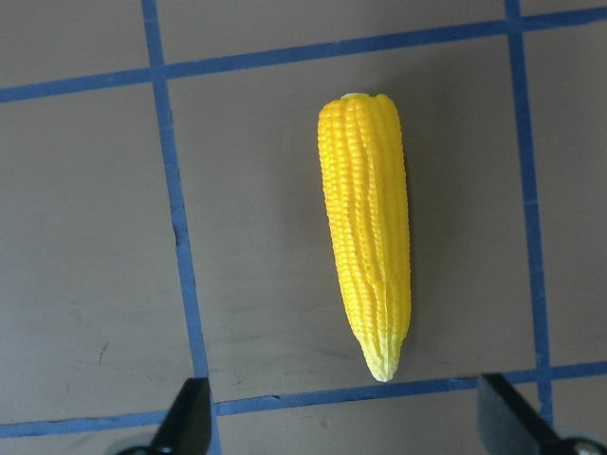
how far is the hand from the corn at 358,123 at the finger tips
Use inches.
6.1 inches
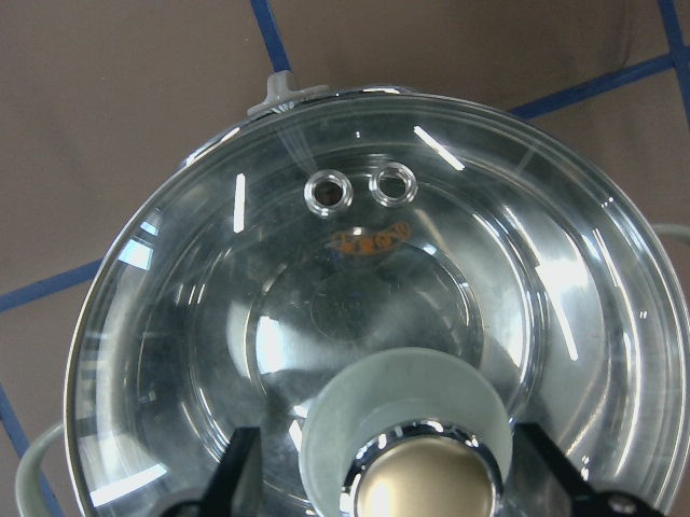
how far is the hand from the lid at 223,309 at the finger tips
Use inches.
5.5 inches
